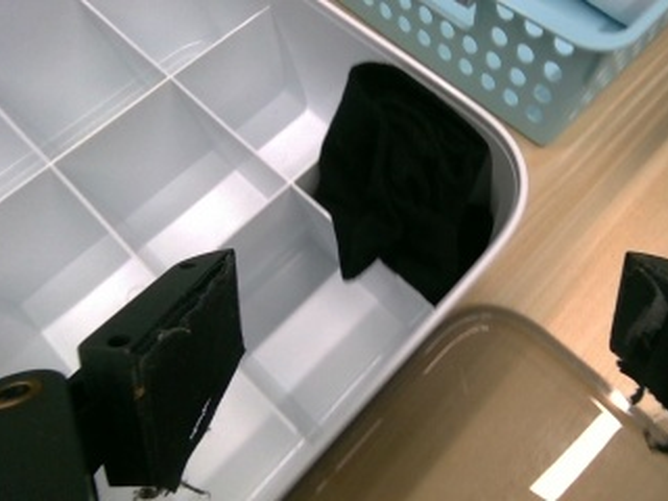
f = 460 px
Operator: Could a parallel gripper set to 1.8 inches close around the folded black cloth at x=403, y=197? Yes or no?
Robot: No.
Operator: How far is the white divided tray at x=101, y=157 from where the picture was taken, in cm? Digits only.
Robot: 19.9
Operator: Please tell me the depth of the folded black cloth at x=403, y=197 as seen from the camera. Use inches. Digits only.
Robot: 6.2
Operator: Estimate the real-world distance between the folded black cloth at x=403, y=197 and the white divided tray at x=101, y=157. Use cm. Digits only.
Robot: 14.1
